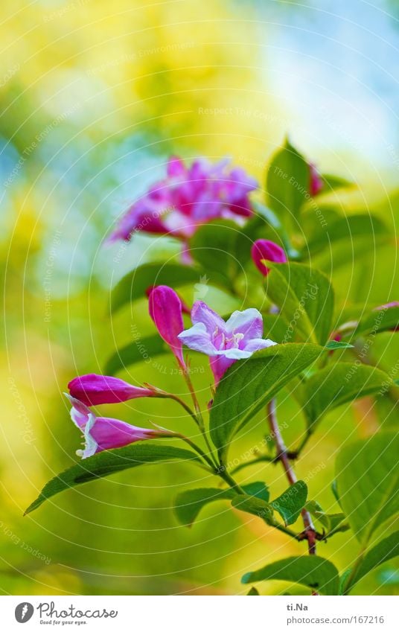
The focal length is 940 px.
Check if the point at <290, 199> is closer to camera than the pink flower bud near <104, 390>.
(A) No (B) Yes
A
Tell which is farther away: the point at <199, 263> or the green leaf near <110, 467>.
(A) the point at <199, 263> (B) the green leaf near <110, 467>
A
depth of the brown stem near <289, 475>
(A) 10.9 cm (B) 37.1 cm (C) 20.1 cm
B
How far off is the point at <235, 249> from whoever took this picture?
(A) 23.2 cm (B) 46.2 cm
B
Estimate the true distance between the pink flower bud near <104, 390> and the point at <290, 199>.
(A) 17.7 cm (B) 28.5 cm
A
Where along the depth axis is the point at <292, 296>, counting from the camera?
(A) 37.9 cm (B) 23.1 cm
A
